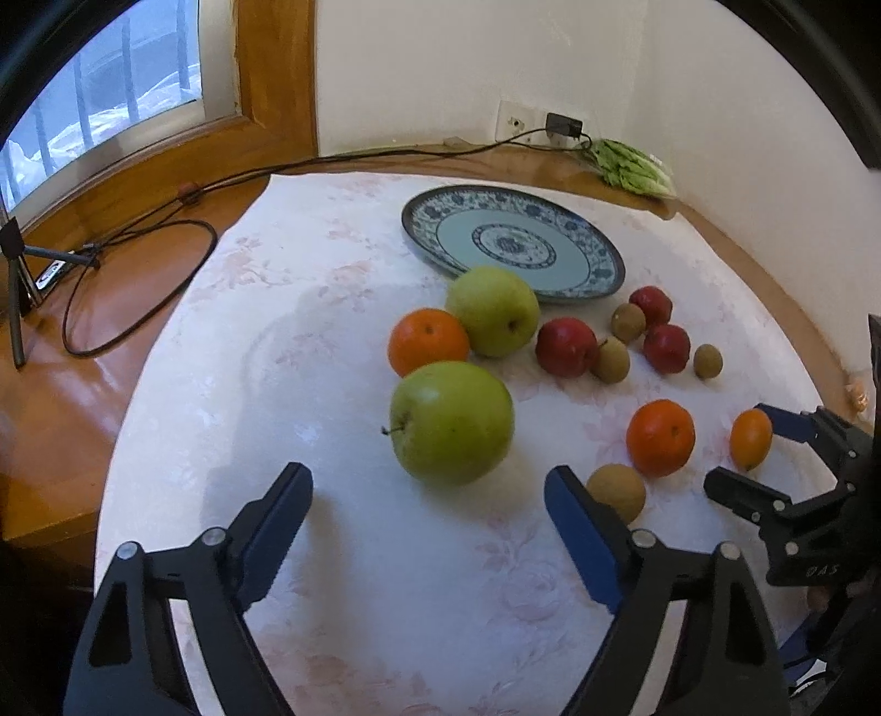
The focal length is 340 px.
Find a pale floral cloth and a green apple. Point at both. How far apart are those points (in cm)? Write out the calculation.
Pale floral cloth: pixel (411, 600), depth ≈ 9.9 cm
Green apple: pixel (496, 307), depth ≈ 15.0 cm
Offset across the image ≈ 11.5 cm
Depth offset = 15.0 - 9.9 = 5.1 cm
Straight-line distance = sqrt(offset across the image^2 + depth offset^2) = sqrt(11.5^2 + 5.1^2) = 12.6 cm
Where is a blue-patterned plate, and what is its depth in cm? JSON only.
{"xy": [466, 227], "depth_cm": 25.2}
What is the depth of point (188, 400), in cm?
13.8
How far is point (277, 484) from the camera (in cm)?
9.2
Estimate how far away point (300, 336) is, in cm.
16.9
